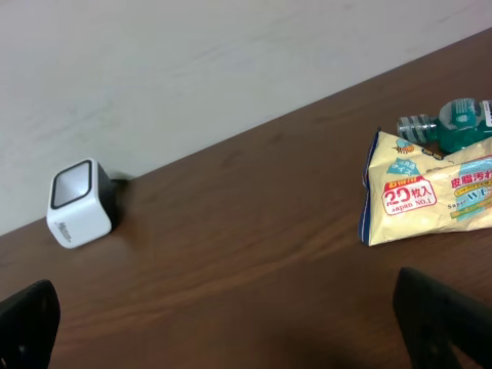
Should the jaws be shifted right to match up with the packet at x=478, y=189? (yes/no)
yes
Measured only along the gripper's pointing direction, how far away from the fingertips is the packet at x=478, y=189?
I'd say 15.7 centimeters.
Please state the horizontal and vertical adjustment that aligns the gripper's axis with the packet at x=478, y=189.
It's 19.8 centimeters to the right and 3.8 centimeters down in the gripper's frame.
